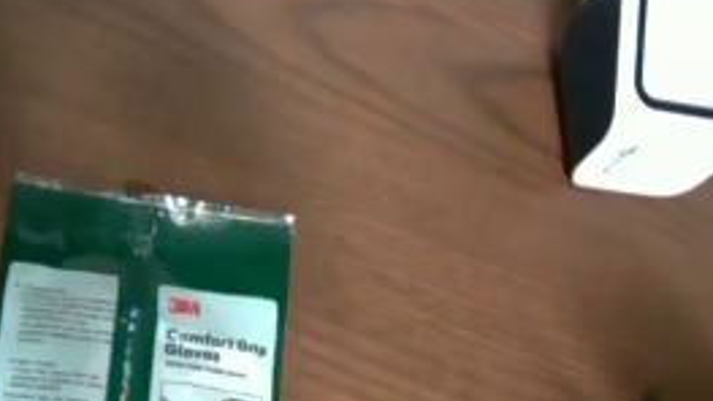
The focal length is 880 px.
Q1. Given 27 inches, is the spot at (128, 82) nearer the camera than that?
A1. Yes.

Q2. Distance of the spot at (9, 334) from the lens? Report lengths in inches. No need to be exact.
A2. Estimated at 15 inches.

Q3. What's the camera depth reading for the spot at (180, 388)? Report lengths in inches. No need to be exact.
A3. Its depth is about 16 inches.

Q4. which is nearer, the spot at (42, 31) or the spot at (321, 23)
A4. The spot at (42, 31) is closest.

Q5. Can you measure the spot at (334, 275) to the spot at (42, 31)? Report lengths in inches. No need to be exact.
A5. The distance is about 8 inches.

Q6. How much distance separates the camera from the spot at (334, 275)? Report lengths in inches. No need to be exact.
A6. Estimated at 18 inches.

